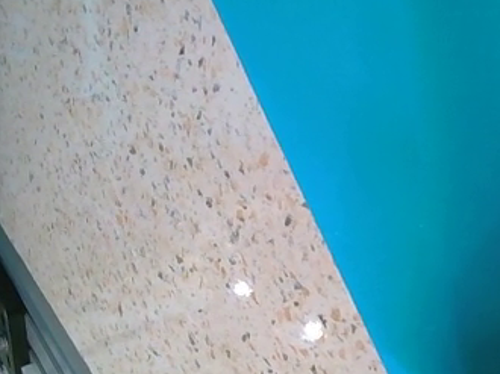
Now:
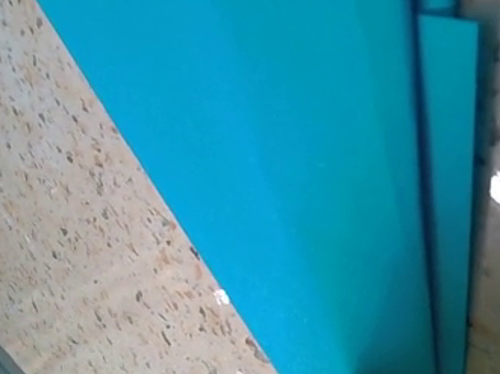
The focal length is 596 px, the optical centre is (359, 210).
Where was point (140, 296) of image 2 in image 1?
[247, 337]
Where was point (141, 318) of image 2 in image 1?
[242, 356]
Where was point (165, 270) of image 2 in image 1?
[284, 324]
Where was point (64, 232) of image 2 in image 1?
[179, 260]
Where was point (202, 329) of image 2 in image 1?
out of view
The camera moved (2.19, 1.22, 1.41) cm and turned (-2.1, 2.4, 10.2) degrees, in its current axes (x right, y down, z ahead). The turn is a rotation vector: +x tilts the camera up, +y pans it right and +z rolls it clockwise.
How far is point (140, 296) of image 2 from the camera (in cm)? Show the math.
Same point in image 1: (247, 337)
Lens distortion: small
With the camera's turn undone = (247, 337) rotated by (2.1, -2.4, -10.2) degrees = (244, 335)
Disparity in x = 244 - 140 = 104 px
Pixels from centre = 244 - 359 = -115 px
Depth = (focal length * move right - pixels from centre * move ahead) / disparity = (596 * 2.19 - (-115) * 1.41) / 104 = (1305.24 - (-162.15)) / 104 = 1467.39 / 104 = 14.1 cm
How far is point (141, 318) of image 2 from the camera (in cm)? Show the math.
Same point in image 1: (242, 356)
Lens distortion: small
With the camera's turn undone = (242, 356) rotated by (2.1, -2.4, -10.2) degrees = (243, 355)
Disparity in x = 243 - 141 = 102 px
Pixels from centre = 243 - 359 = -116 px
Depth = (focal length * move right - pixels from centre * move ahead) / disparity = (596 * 2.19 - (-116) * 1.41) / 102 = (1305.24 - (-163.56)) / 102 = 1468.8 / 102 = 14.4 cm
